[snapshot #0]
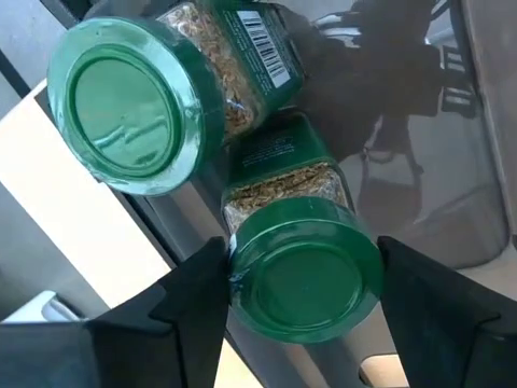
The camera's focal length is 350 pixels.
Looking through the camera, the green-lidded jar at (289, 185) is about 0.11m away.
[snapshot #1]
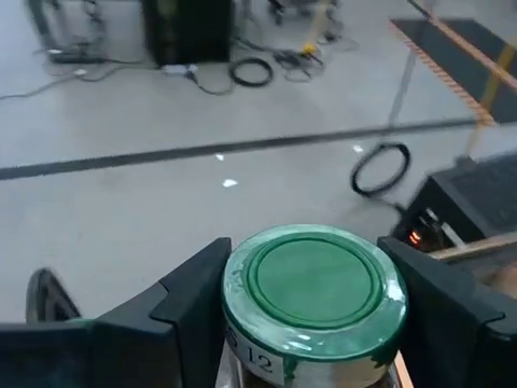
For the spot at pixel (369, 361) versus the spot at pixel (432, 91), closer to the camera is the spot at pixel (369, 361).
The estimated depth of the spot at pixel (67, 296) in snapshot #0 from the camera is 1.82m.
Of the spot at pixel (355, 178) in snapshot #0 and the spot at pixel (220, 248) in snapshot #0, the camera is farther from the spot at pixel (355, 178) in snapshot #0.
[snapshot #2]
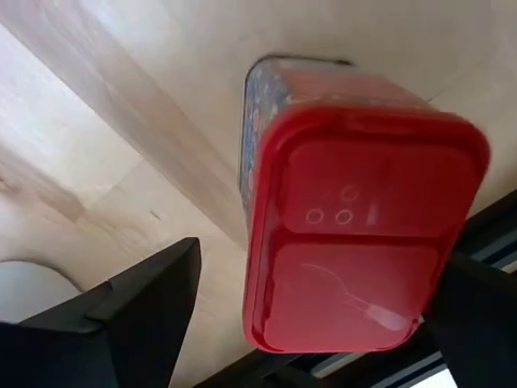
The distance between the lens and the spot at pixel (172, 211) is 0.16m.
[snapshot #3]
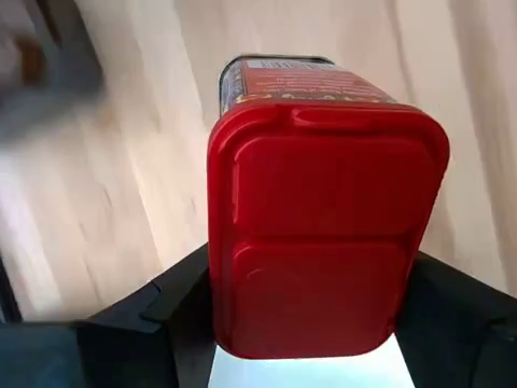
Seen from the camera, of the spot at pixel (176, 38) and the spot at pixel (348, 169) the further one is the spot at pixel (176, 38).
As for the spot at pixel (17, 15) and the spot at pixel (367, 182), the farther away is the spot at pixel (17, 15).
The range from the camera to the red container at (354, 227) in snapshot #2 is 0.07m.
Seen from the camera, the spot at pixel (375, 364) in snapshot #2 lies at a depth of 0.20m.
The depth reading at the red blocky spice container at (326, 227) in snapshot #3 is 0.07m.
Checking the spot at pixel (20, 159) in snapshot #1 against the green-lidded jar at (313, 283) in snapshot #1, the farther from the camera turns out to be the spot at pixel (20, 159) in snapshot #1.
